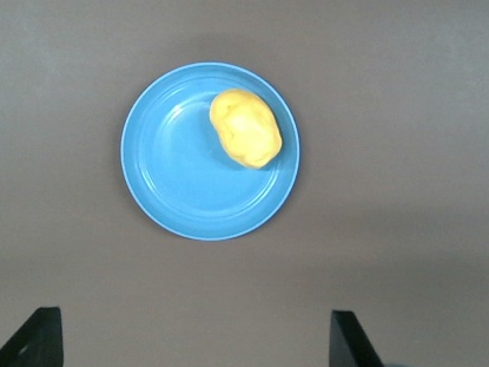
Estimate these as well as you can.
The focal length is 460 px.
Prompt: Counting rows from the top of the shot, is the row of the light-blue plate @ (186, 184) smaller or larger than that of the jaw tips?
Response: Smaller

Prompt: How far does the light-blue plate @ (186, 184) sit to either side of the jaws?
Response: Left 0.035 m

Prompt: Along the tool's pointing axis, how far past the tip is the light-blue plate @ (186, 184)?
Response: 0.356 m

